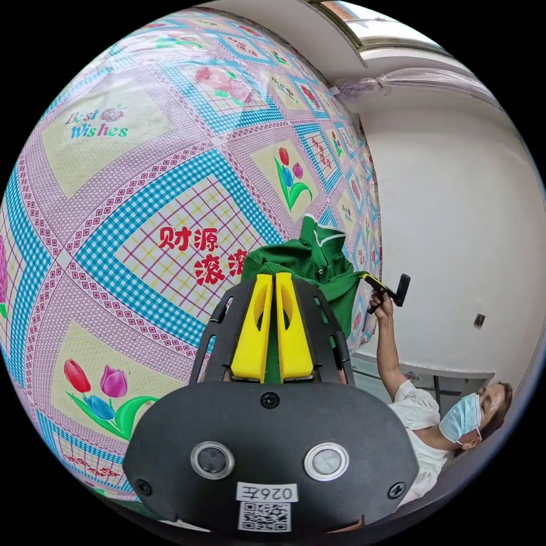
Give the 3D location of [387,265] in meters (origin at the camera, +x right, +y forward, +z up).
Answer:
(1.186, 1.437, 0.127)

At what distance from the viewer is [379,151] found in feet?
4.049

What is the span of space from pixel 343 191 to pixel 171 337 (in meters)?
0.944

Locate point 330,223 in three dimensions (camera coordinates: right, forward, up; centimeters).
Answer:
(23.2, 61.6, 22.2)

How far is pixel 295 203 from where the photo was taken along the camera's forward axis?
438 mm

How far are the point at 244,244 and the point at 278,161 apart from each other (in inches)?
10.56

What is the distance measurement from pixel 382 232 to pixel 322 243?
1.363 metres

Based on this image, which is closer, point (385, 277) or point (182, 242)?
point (182, 242)

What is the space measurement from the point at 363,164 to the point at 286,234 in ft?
5.157

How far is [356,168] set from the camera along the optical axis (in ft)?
3.308

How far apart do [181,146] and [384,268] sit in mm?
1844

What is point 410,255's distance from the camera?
122.9 cm

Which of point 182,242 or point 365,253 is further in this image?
point 365,253

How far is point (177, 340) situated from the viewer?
8.96 inches

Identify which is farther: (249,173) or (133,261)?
(249,173)

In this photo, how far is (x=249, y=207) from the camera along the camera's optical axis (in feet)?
1.074

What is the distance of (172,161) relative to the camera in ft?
0.637

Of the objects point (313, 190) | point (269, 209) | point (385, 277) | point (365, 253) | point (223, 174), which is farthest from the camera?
point (385, 277)

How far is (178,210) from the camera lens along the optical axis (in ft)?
0.719

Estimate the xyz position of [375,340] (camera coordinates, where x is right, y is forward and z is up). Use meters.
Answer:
(1.174, 1.549, -0.738)

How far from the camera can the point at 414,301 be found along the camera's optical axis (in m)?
1.227

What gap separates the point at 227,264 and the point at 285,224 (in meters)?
0.199

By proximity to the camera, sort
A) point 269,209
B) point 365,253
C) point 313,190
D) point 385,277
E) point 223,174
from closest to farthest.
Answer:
1. point 223,174
2. point 269,209
3. point 313,190
4. point 365,253
5. point 385,277
